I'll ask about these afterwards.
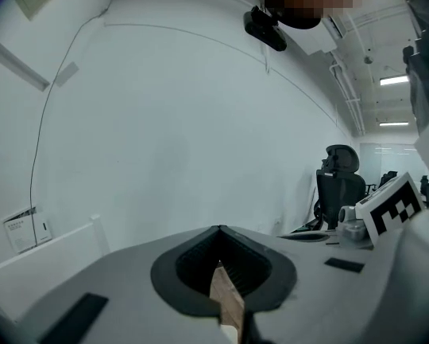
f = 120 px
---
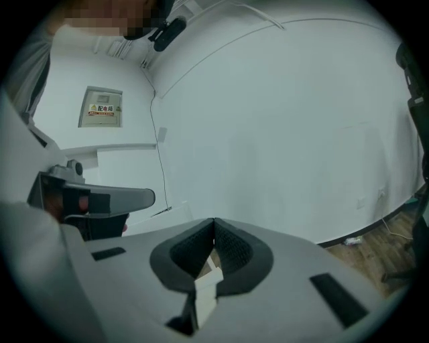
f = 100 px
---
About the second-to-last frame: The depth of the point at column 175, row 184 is 0.748m.
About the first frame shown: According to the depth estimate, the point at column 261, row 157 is 1.004m from the camera.
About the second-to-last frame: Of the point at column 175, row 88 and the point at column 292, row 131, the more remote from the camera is the point at column 292, row 131.
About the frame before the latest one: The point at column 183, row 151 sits 0.747m from the camera.
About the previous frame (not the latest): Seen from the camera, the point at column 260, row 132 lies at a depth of 0.977m.
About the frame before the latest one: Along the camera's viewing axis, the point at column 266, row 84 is 0.964m out.
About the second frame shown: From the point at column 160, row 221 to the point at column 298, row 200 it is 0.838m.
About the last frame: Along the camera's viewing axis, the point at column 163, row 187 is 1.084m out.
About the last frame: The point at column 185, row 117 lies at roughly 0.939m from the camera.
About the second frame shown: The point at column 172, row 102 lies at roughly 0.999m from the camera.
